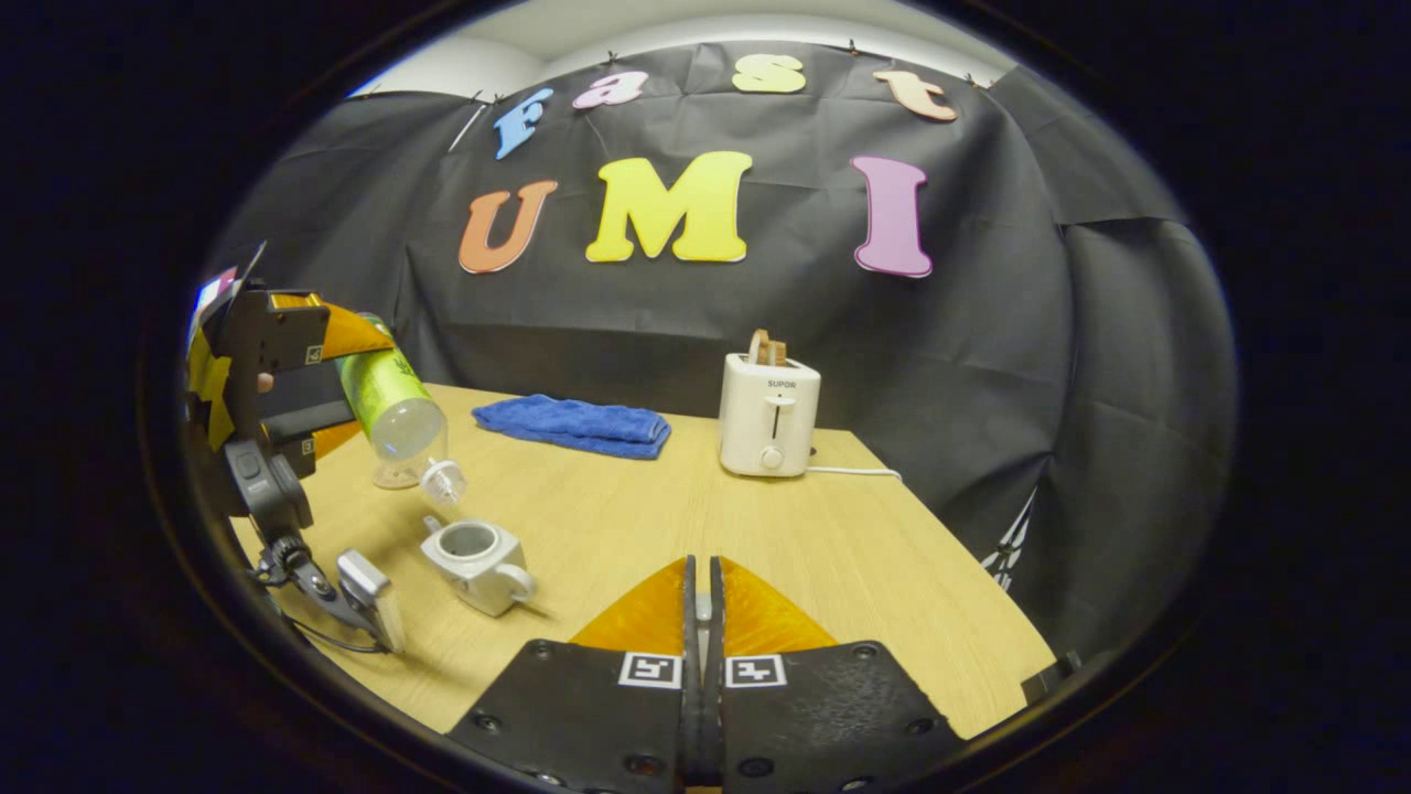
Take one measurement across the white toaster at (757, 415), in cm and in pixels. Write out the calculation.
True size ≈ 13.0 cm
Edges: (720, 411), (814, 422)
Apparent size = √((814 - 720)² + (422 - 411)²) = 95 px
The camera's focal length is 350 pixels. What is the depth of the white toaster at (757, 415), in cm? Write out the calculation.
Depth = focal length · true size / apparent size = 350 · 13.0 / 95 = 47.9 cm
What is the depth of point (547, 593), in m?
0.219
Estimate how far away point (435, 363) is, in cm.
78.2
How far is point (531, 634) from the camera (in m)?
0.170
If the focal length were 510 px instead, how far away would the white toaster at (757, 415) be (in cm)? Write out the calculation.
Depth = focal length · true size / apparent size = 510 · 13.0 / 95 = 69.8 cm
